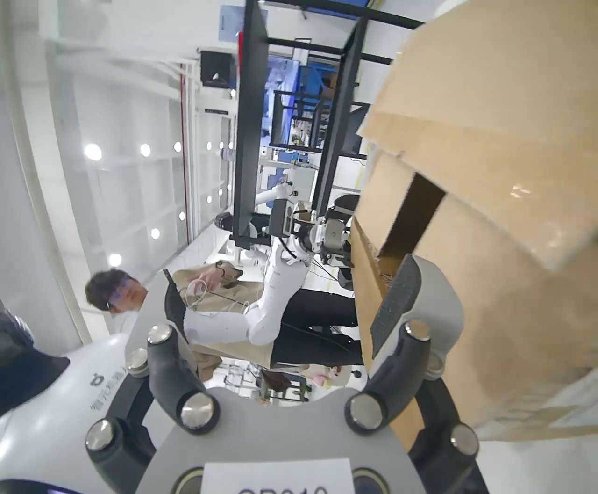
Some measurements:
Camera-to-point at [285, 351] range (mm)? Answer: About 930 millimeters.
The point at [245, 298] vs the point at [283, 189], which is nearer the lens? Answer: That would be the point at [245, 298].
Report the point-to-point distance between the point at [332, 231] and the point at [283, 189]. Report lengths in mm. Answer: Around 1343 millimeters.
Which sits closer to the camera, the point at [375, 214] or the point at [289, 340], in this frame? Answer: That would be the point at [375, 214].
